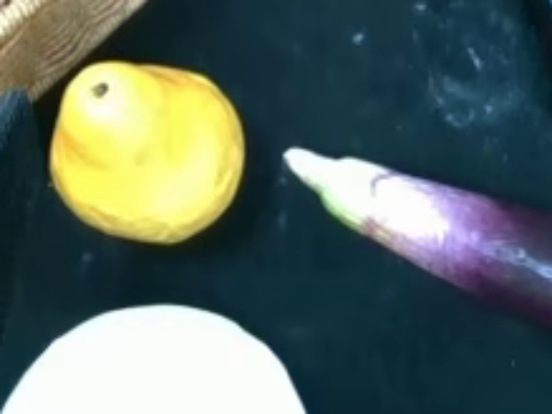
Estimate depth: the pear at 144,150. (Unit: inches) 10.7
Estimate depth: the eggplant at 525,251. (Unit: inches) 12.4
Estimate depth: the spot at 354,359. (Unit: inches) 12.9
